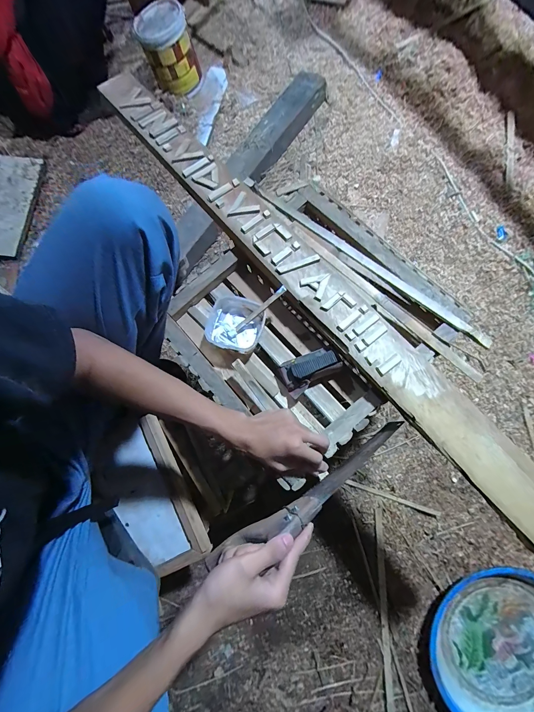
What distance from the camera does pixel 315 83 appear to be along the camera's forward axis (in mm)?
1073

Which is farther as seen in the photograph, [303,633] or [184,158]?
[303,633]

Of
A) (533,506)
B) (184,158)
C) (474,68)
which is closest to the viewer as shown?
(533,506)

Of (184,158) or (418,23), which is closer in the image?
(184,158)

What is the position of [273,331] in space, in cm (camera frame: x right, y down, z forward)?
(1.2, -4.3, 52.2)

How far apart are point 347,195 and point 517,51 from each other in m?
0.713

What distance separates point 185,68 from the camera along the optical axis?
107.8 cm

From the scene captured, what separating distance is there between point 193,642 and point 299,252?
0.537 m

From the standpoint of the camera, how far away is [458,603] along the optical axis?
2.282 feet

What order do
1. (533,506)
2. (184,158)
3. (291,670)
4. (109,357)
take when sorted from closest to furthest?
1. (109,357)
2. (533,506)
3. (184,158)
4. (291,670)

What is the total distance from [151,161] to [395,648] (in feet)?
5.631

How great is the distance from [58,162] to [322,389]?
128.8 centimetres

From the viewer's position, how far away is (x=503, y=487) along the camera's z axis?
0.369 m

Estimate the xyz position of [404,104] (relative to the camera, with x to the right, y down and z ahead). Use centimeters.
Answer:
(50.3, -92.0, 108.1)

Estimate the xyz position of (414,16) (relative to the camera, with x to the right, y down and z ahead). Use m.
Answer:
(0.554, -1.277, 1.131)

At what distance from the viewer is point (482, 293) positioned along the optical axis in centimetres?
93.3

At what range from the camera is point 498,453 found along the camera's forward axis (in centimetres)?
38.5

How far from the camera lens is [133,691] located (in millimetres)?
237

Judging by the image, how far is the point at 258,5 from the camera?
1329mm

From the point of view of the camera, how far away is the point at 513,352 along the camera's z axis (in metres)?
0.879

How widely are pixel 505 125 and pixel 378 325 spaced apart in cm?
104.7

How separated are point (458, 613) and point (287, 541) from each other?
2.488 feet

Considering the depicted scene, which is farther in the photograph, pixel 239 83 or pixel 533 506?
pixel 239 83
